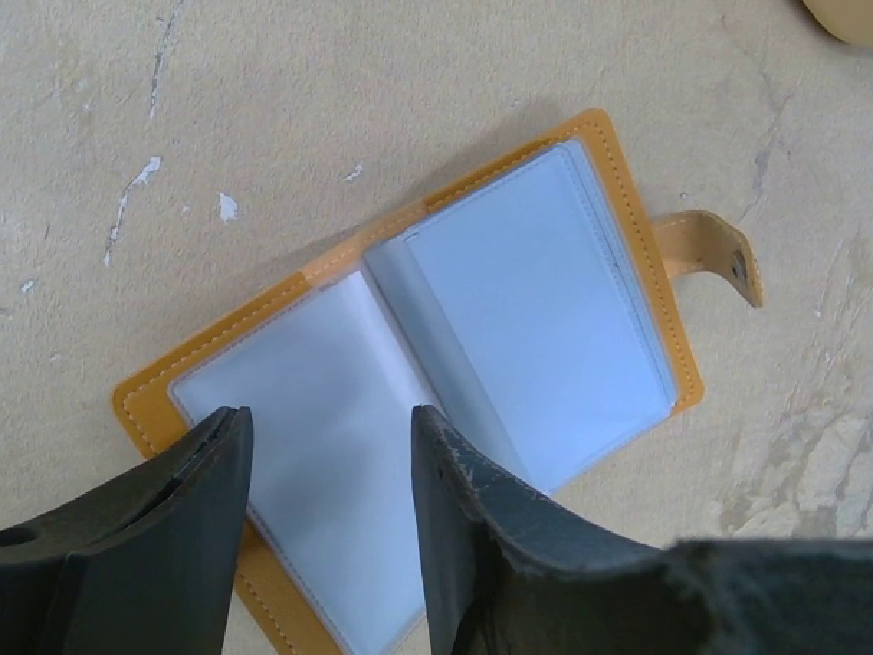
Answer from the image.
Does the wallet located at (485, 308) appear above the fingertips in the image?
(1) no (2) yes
2
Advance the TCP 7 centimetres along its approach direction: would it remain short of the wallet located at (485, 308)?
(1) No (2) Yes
1
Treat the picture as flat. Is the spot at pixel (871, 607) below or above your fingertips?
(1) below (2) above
1
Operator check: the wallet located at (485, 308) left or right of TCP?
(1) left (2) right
2
